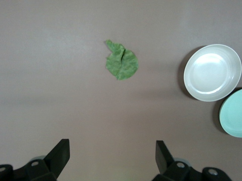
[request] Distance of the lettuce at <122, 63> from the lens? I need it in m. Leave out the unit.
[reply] 0.512
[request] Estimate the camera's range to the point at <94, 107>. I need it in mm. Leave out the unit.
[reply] 553
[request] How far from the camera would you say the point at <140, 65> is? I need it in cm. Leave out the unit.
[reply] 51.8
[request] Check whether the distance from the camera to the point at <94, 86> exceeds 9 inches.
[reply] yes
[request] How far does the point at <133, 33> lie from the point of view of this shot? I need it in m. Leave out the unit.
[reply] 0.492
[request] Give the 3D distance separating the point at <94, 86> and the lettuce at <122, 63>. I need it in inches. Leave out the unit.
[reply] 5.0
